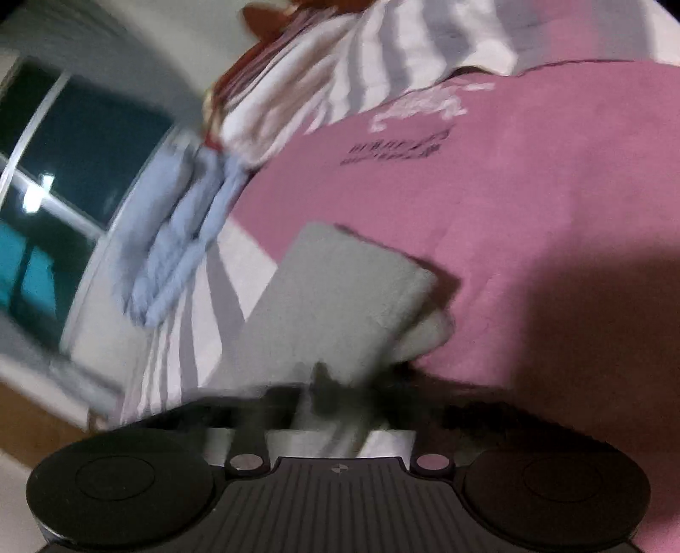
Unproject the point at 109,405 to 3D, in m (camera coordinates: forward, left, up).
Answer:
(1.432, 1.410, -0.669)

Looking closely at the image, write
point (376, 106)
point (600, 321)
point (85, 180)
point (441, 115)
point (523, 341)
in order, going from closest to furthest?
point (600, 321) < point (523, 341) < point (441, 115) < point (376, 106) < point (85, 180)

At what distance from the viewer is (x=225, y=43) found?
1.195 metres

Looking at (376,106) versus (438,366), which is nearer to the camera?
(438,366)

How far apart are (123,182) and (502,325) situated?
6.229 feet

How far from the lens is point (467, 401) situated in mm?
79

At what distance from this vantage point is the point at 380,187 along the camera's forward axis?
244mm

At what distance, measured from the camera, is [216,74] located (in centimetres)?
132.4

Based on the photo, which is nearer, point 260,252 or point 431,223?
point 431,223

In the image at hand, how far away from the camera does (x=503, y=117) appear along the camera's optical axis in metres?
0.166

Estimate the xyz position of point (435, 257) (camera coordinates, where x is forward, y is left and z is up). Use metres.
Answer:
(0.161, -0.049, 0.020)

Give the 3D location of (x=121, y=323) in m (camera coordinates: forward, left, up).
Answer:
(1.506, 1.289, -0.167)

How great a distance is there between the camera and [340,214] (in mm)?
273

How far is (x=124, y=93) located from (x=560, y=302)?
1909 mm

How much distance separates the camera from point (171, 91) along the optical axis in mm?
1190

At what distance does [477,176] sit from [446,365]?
0.365ft

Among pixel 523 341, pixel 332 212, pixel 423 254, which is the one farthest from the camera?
pixel 332 212

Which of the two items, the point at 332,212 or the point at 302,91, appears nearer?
the point at 332,212

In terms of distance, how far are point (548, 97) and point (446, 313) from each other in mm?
158

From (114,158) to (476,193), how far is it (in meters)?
1.896

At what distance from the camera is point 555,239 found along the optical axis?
0.109m

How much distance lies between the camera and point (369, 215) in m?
0.235

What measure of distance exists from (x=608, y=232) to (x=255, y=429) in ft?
0.455
